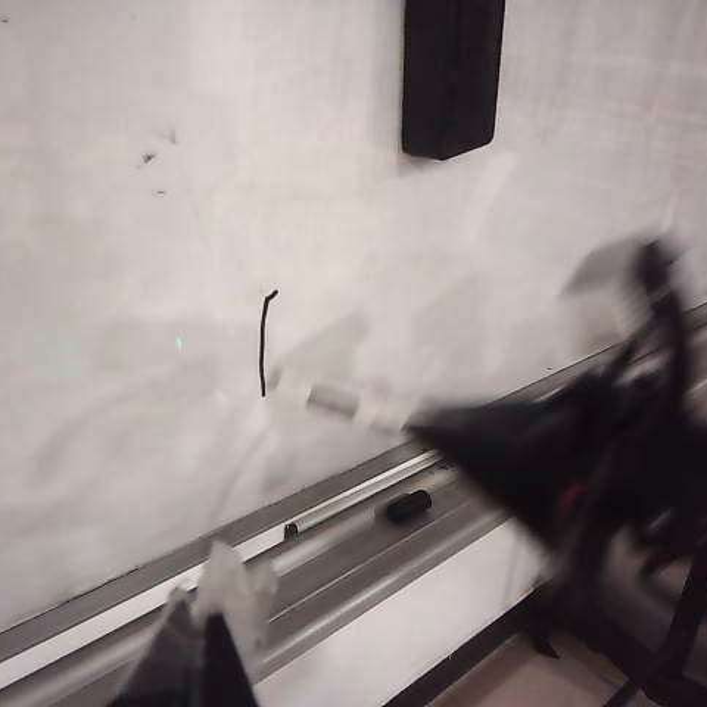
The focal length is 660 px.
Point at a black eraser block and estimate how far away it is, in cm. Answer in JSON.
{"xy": [449, 36], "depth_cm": 33.6}
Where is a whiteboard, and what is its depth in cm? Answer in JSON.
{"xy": [47, 205], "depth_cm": 26.9}
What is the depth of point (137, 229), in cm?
29.7
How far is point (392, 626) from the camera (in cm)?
123.4
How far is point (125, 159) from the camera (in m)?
0.282
